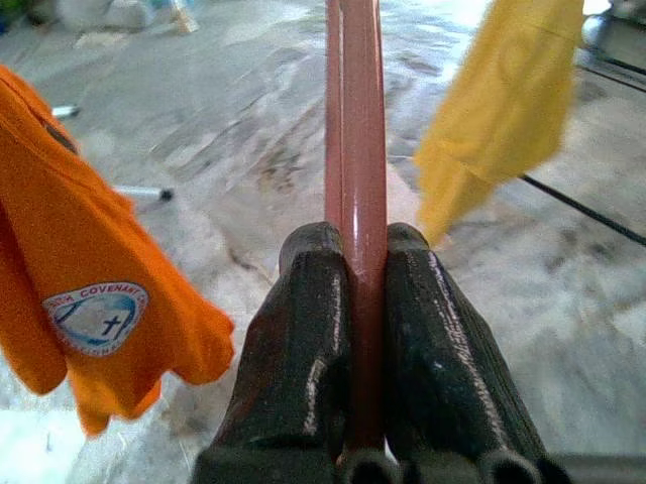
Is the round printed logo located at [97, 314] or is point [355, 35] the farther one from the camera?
round printed logo located at [97, 314]
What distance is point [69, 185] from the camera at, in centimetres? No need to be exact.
29
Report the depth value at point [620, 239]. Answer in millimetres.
970
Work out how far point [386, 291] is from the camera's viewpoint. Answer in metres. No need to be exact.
0.07
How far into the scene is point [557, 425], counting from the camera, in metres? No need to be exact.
0.73
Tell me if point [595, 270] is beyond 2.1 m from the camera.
no
